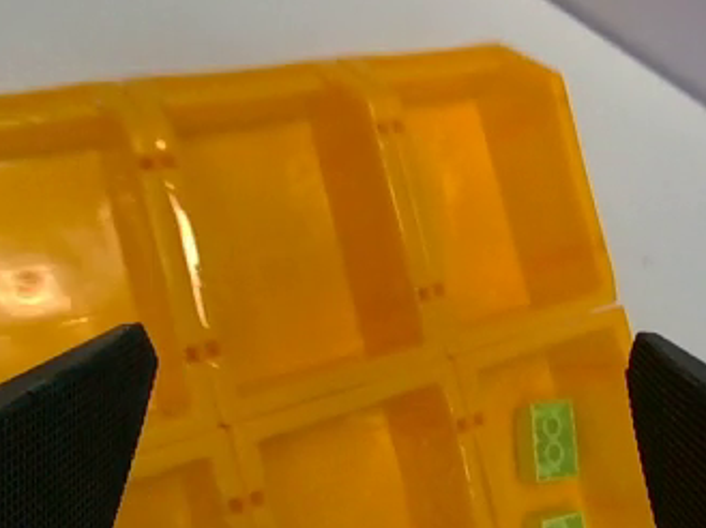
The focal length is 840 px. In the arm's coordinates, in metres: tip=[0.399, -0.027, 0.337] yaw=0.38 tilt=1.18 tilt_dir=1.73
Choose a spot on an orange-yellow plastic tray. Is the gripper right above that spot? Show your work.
Orange-yellow plastic tray: at (353, 247)
Going straight down, the gripper lands at: (117, 409)
Offset right in the picture: about 0.118 m
Offset up in the picture: about 0.094 m
Picture right, in the arm's axes = (cos(yaw), sin(yaw)) = (cos(0.38), sin(0.38)) = (0.929, 0.371)
Picture up, in the arm's axes = (-sin(yaw), cos(yaw)) = (-0.371, 0.929)
Move = offset right * picture right + offset up * picture up = 0.118 * (0.929, 0.371) + 0.094 * (-0.371, 0.929) = (0.075, 0.131) m
New position = tip + move = (0.399, -0.027) + (0.075, 0.131) = (0.474, 0.104) m
Distance to move = sqrt(0.075^2 + 0.131^2) = 0.151 m
Lined up (within 0.02 m)? 0.151 >= 0.02, so no
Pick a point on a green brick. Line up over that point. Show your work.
Green brick: at (548, 456)
Going straight down, the gripper lands at: (117, 409)
Offset right in the picture: about 0.252 m
Offset up in the picture: about -0.021 m
Picture right, in the arm's axes = (cos(yaw), sin(yaw)) = (cos(0.38), sin(0.38)) = (0.929, 0.371)
Picture up, in the arm's axes = (-sin(yaw), cos(yaw)) = (-0.371, 0.929)
Move = offset right * picture right + offset up * picture up = 0.252 * (0.929, 0.371) + (-0.021) * (-0.371, 0.929) = (0.242, 0.074) m
New position = tip + move = (0.399, -0.027) + (0.242, 0.074) = (0.641, 0.047) m
Distance to move = sqrt(0.242^2 + 0.074^2) = 0.253 m
Lined up to begin with (within 0.02 m)? 0.253 >= 0.02, so no
